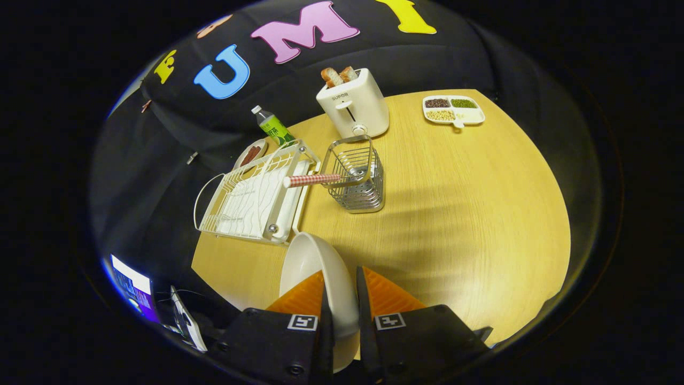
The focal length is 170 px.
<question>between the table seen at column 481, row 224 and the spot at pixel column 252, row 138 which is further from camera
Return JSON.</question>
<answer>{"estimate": "spot at pixel column 252, row 138"}</answer>
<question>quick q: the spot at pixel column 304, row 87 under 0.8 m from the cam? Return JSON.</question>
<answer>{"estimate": true}</answer>
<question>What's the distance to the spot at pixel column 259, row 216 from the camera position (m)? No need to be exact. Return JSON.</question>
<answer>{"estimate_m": 0.40}</answer>
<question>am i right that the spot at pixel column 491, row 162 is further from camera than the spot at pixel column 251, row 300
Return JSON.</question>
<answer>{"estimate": false}</answer>
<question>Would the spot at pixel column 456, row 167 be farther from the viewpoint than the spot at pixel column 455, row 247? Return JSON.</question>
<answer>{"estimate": true}</answer>
